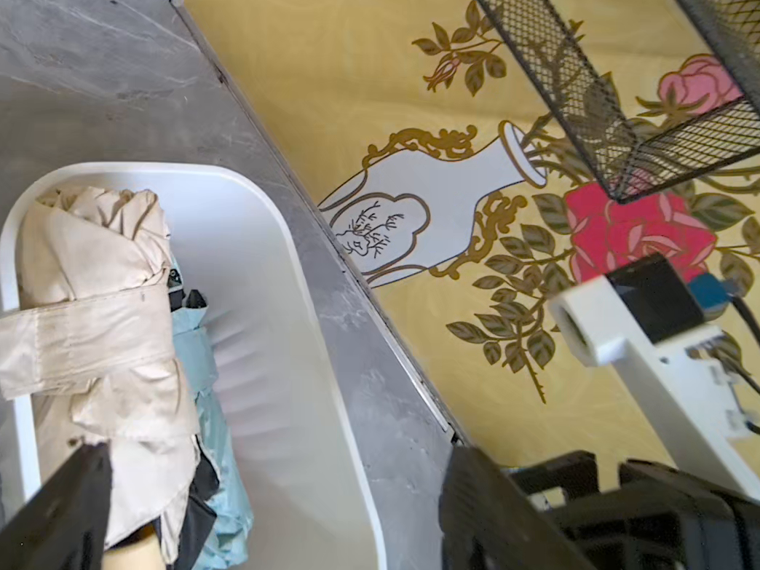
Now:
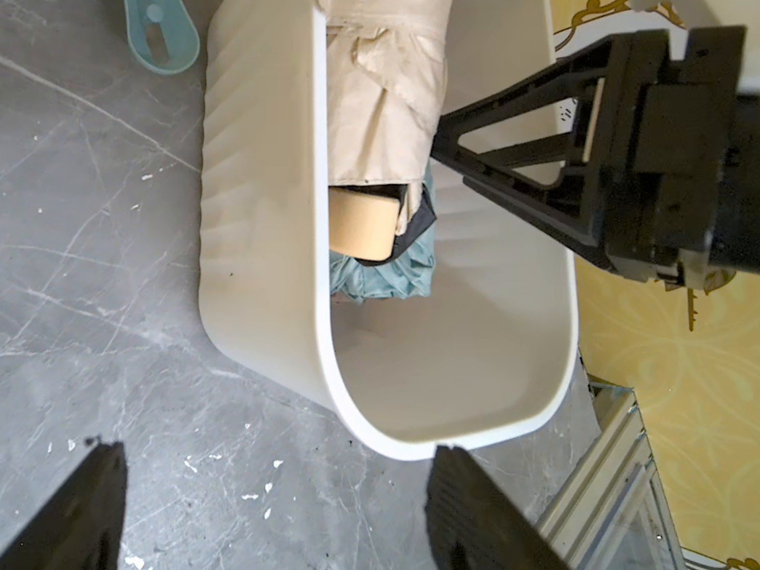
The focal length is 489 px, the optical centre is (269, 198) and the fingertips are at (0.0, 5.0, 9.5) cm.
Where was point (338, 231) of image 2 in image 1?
out of view
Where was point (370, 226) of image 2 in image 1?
out of view
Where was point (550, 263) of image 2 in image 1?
[347, 470]
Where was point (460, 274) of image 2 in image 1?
[289, 494]
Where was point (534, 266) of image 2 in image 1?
[338, 475]
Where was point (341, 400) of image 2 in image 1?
out of view
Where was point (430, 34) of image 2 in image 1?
[148, 360]
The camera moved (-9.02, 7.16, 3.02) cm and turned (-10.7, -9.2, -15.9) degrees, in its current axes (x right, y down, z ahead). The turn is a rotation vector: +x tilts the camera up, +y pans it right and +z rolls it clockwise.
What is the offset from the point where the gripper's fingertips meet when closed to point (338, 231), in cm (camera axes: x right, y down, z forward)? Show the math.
In image 1: out of view, so can't triangulate
Depth ≈ 18.2 cm
Right of the camera = (x - centre x) * depth / focal length = (338 - 269) * 18.2 / 489 = 2.6 cm
Down from the camera = (y - centre y) * depth / focal length = (231 - 198) * 18.2 / 489 = 1.2 cm
From the fingertips = (right, down, depth) - fingertips = (2.6, 1.2, 18.2) - (0.0, 5.0, 9.5) = (2.6, -3.8, 8.7) cm
Between the fingers? no
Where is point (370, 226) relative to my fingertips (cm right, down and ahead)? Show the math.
In image 1: out of view, so can't triangulate
Depth ≈ 17.9 cm
Right of the camera = (x - centre x) * depth / focal length = (370 - 269) * 17.9 / 489 = 3.7 cm
Down from the camera = (y - centre y) * depth / focal length = (226 - 198) * 17.9 / 489 = 1.0 cm
From the fingertips = (right, down, depth) - fingertips = (3.7, 1.0, 17.9) - (0.0, 5.0, 9.5) = (3.7, -4.0, 8.4) cm
Between the fingers? no
